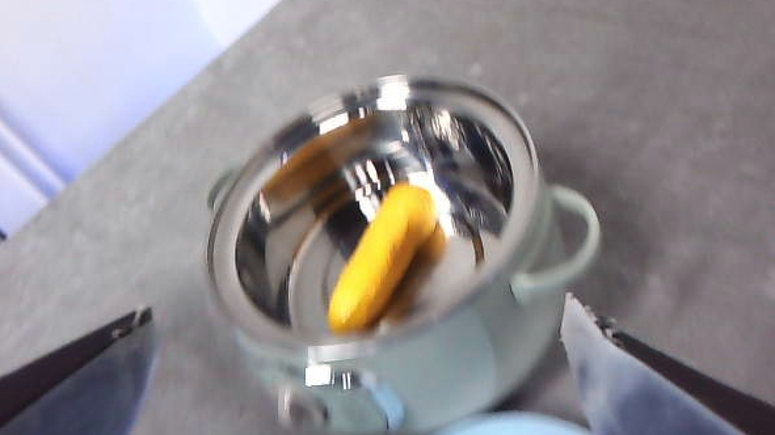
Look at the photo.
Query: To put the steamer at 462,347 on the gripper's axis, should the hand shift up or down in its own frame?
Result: down
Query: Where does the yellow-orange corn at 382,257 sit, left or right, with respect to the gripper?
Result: right
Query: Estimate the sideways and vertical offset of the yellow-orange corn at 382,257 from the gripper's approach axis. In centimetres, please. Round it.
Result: right 1 centimetre and down 12 centimetres
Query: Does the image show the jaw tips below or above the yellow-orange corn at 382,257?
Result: below
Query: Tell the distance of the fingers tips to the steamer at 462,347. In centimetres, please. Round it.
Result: approximately 22 centimetres
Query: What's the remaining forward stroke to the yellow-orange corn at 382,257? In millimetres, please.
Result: approximately 274 millimetres
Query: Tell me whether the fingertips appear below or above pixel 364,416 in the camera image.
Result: above
